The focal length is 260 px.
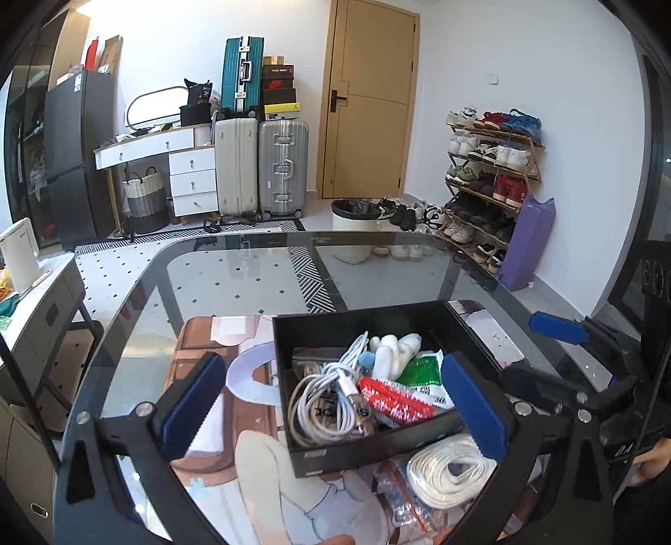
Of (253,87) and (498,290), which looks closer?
(498,290)

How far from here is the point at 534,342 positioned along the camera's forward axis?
0.305 metres

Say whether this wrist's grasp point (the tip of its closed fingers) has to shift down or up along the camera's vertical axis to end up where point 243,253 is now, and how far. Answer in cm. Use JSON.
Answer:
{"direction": "up", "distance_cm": 8.2}

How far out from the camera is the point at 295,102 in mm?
1524

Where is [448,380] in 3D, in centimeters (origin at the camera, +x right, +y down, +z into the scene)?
(5.0, 4.4, 9.8)

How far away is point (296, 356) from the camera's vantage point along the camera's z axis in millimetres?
232

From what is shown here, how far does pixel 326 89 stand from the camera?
180.2 centimetres

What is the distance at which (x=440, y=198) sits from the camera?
6.854 ft

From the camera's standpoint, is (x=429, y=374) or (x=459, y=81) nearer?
(x=429, y=374)

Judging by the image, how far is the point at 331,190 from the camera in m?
2.383

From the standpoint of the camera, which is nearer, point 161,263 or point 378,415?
point 378,415

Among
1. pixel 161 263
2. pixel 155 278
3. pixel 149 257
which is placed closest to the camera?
pixel 155 278

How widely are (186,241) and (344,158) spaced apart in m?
2.066

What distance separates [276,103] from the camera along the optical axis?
148.7 centimetres

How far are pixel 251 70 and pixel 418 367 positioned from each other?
1901 mm

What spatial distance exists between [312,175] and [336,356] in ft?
7.416

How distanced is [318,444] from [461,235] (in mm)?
1888

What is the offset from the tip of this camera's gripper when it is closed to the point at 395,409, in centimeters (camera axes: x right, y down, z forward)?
(4.0, 5.1, 2.0)

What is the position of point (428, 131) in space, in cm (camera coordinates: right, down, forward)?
(88.8, -138.1, 202.7)

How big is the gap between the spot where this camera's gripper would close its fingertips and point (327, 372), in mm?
68

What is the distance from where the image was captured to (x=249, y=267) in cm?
43.0

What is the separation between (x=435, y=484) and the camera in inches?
5.53

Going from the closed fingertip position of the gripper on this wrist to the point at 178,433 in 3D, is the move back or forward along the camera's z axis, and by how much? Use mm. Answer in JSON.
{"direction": "back", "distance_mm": 71}

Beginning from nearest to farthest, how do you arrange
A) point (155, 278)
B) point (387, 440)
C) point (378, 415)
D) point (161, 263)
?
point (387, 440)
point (378, 415)
point (155, 278)
point (161, 263)

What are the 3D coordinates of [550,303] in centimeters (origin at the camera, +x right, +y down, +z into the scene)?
(129.4, 15.0, 114.1)

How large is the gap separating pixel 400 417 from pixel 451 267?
425mm

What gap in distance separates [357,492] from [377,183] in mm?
2628
